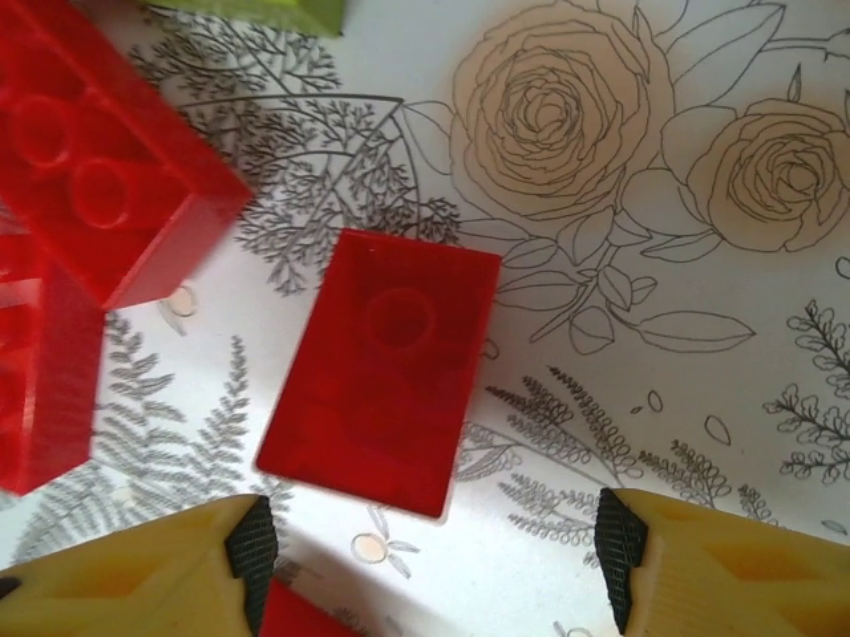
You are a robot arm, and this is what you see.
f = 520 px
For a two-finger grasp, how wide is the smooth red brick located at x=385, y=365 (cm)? 3.1 centimetres or so.
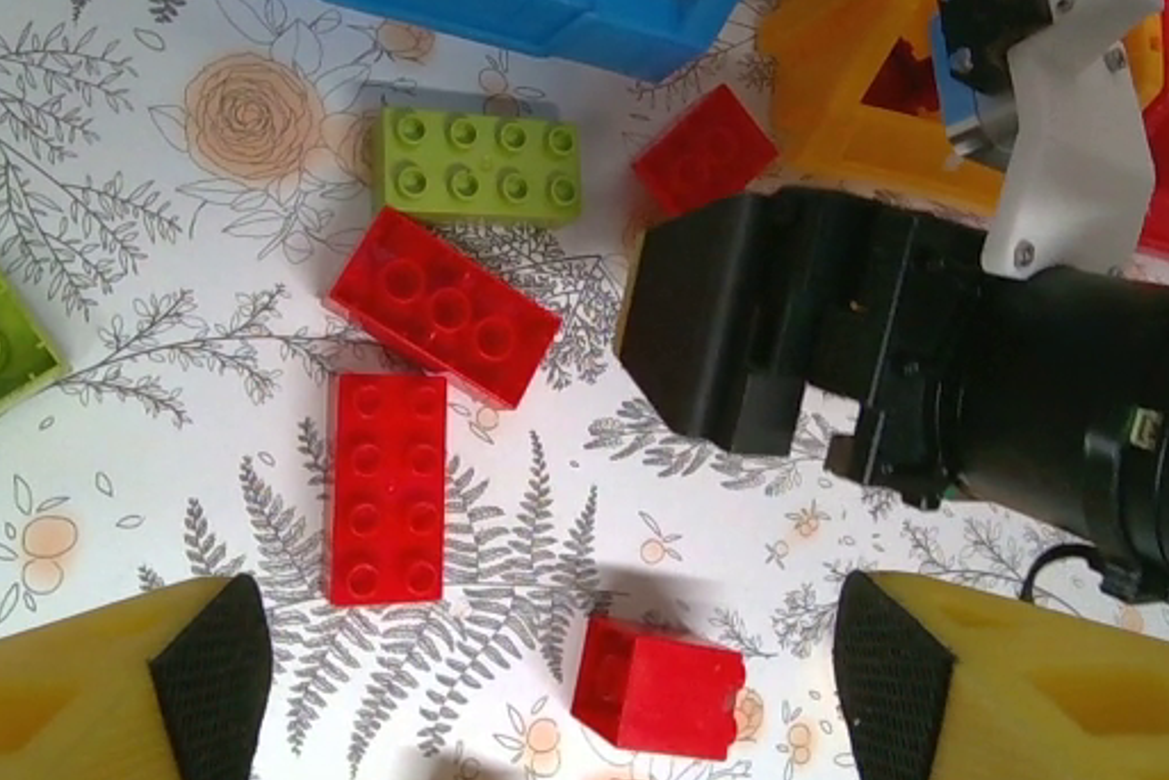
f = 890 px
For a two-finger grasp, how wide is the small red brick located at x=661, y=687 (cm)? 3.3 centimetres or so.
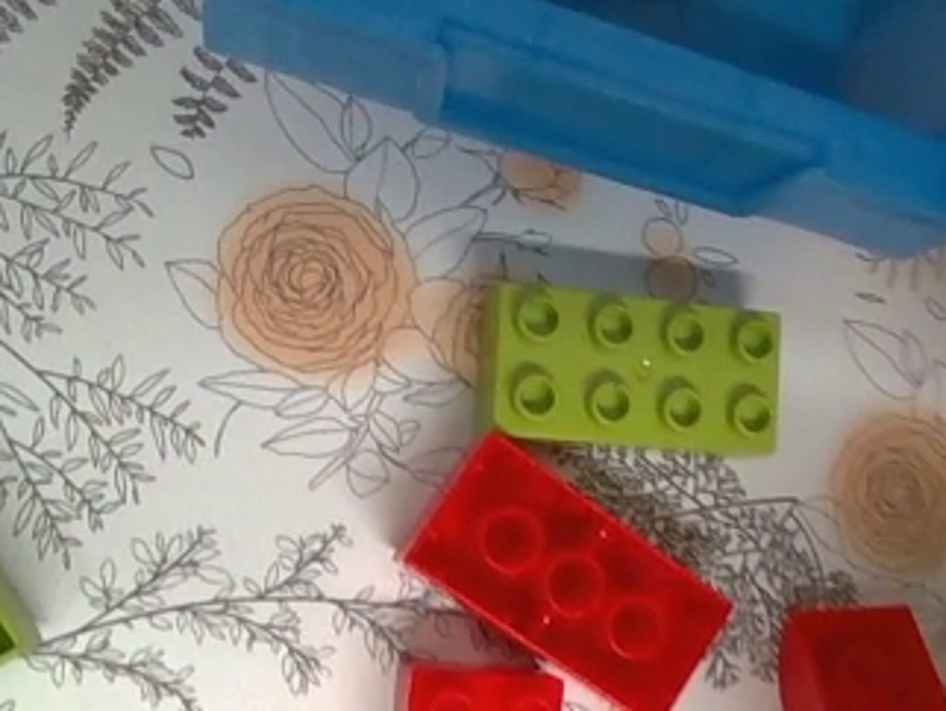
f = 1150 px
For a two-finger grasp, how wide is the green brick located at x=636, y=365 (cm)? 3.2 centimetres or so.
